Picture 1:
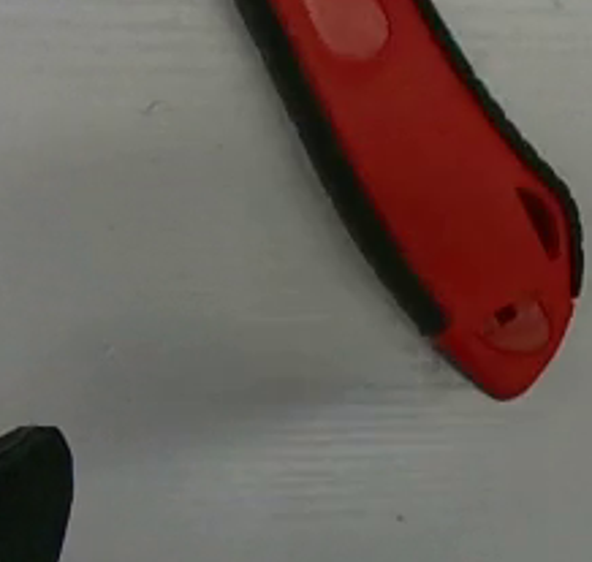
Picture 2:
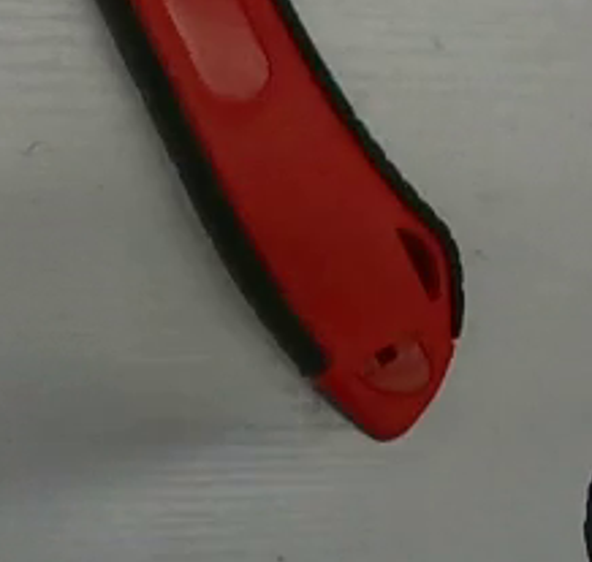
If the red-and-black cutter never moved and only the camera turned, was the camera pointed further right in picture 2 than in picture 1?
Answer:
yes
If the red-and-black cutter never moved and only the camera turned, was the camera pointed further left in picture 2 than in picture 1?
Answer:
no
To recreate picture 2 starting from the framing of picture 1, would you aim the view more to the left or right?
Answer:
right
